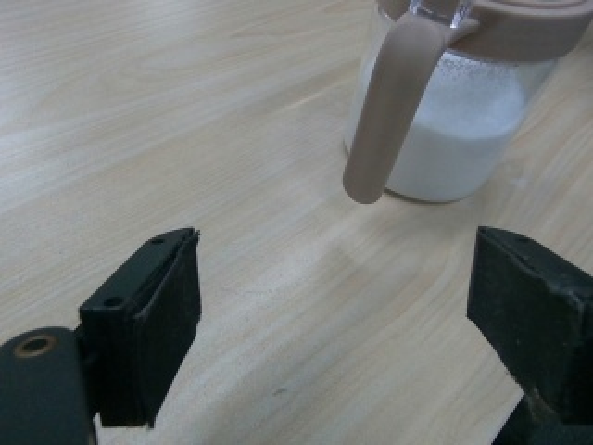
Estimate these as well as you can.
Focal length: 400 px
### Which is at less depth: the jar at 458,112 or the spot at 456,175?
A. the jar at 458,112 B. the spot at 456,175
A. the jar at 458,112

